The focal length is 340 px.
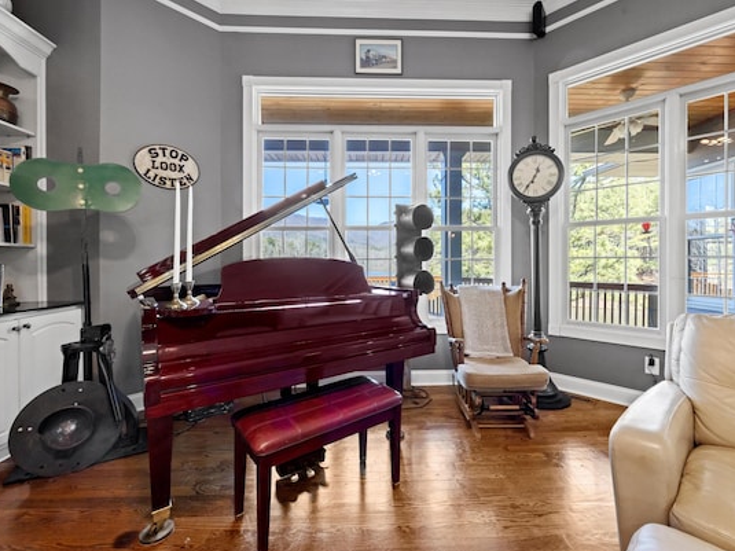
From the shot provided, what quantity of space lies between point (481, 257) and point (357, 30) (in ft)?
7.88

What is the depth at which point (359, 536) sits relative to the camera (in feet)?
4.94

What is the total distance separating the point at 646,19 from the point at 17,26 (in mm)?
4508

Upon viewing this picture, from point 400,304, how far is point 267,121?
7.82 feet

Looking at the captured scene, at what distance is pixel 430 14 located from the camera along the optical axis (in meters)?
3.09

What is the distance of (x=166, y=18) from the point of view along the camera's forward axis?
2.82 metres

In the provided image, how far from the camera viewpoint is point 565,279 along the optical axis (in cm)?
310

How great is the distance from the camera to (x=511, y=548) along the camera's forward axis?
1.43m

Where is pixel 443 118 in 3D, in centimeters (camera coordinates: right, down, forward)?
(75, -154, 333)

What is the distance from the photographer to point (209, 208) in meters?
3.06

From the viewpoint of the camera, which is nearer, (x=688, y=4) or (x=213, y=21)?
(x=688, y=4)

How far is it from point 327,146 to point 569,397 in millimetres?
3125

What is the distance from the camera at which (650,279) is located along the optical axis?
110 inches

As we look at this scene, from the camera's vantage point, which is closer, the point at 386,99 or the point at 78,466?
the point at 78,466

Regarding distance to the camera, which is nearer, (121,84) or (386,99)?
(121,84)

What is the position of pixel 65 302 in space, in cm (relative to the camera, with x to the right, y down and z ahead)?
(-206, 19, 242)

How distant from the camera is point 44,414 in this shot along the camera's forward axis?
6.26ft

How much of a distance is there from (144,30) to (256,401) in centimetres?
310

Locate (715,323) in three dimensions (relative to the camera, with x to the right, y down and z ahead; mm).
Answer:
(1510, 208, 1447)

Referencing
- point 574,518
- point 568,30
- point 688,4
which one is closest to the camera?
point 574,518

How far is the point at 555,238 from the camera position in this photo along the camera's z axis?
10.2 feet

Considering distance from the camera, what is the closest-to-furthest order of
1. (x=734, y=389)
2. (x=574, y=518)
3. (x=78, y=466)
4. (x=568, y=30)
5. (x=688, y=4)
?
1. (x=734, y=389)
2. (x=574, y=518)
3. (x=78, y=466)
4. (x=688, y=4)
5. (x=568, y=30)

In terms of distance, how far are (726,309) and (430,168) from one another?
8.57ft
